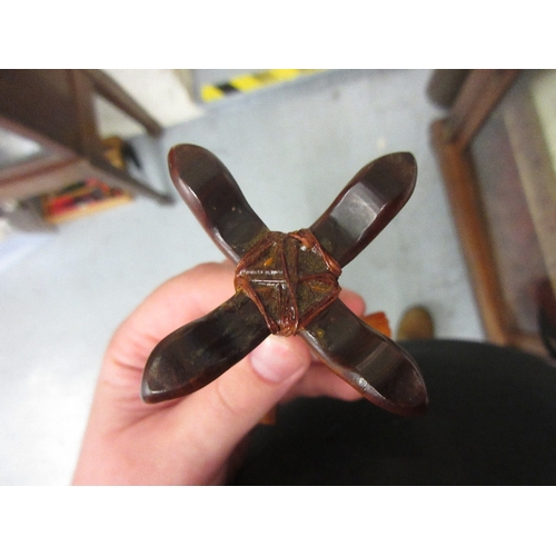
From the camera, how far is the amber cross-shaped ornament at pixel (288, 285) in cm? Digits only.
14.3
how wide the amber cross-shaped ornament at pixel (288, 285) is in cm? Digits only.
6.4
